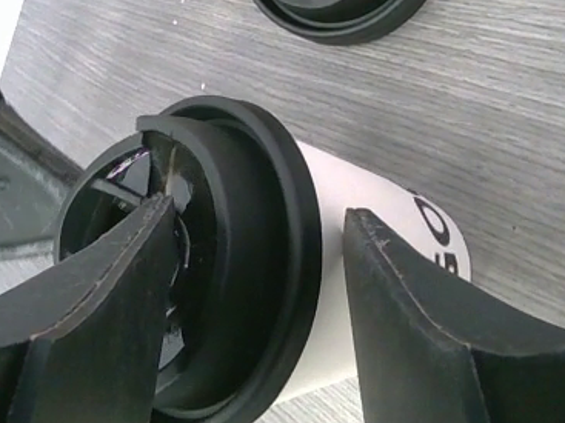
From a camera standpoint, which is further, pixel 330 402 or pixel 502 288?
pixel 330 402

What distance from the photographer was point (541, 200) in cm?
20.9

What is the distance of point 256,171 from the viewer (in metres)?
0.144

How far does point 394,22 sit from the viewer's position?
0.798 ft

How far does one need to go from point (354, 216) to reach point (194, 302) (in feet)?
0.135

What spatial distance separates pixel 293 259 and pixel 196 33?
0.243 meters

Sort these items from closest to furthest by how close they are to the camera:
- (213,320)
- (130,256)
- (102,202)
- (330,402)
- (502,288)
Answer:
(130,256), (213,320), (102,202), (502,288), (330,402)

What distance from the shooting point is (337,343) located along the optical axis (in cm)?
15.5

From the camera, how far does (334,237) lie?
0.150 meters

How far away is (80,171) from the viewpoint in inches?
8.04

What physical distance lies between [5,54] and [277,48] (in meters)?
0.351

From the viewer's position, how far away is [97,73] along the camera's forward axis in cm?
41.8

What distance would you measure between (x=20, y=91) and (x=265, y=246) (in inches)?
17.33

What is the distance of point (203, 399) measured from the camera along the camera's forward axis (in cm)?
14.4

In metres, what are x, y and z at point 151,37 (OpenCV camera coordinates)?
(-0.084, -0.112, 0.377)

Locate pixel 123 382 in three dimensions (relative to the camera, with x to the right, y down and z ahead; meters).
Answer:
(-0.027, 0.028, 0.103)

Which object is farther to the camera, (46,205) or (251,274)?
(46,205)

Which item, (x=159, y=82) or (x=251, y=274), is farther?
(x=159, y=82)

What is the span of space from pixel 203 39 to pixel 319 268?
236mm

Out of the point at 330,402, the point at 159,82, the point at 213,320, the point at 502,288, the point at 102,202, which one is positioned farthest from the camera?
the point at 159,82

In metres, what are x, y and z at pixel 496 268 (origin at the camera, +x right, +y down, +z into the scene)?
(0.076, 0.020, 0.218)

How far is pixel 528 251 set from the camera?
0.691ft

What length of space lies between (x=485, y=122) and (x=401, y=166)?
0.039 m
